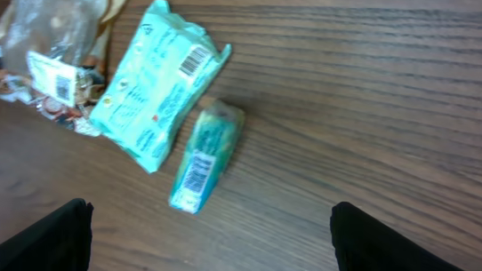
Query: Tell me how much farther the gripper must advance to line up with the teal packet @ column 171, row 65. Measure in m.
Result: about 0.15 m
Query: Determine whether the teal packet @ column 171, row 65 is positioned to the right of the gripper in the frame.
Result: nope
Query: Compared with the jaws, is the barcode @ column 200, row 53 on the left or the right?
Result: left
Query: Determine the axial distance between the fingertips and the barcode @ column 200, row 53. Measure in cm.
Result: about 14 cm
